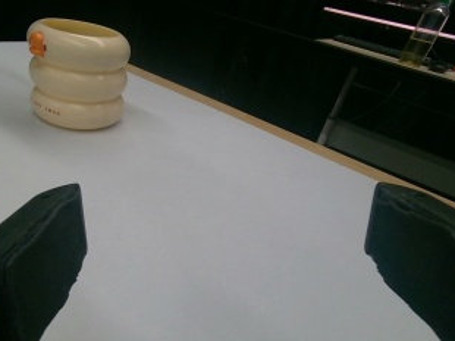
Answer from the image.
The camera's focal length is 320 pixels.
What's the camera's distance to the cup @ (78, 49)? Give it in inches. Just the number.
11.9
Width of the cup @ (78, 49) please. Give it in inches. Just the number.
3.8
